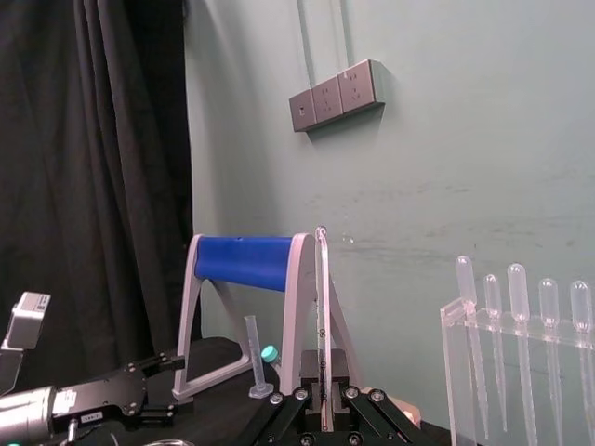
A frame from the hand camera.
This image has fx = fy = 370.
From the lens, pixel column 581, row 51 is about 50.7 cm away.
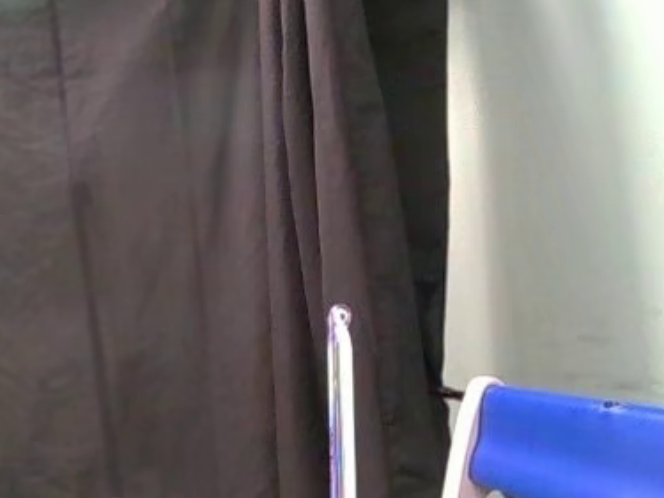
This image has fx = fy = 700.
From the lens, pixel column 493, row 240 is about 125.0 cm away.
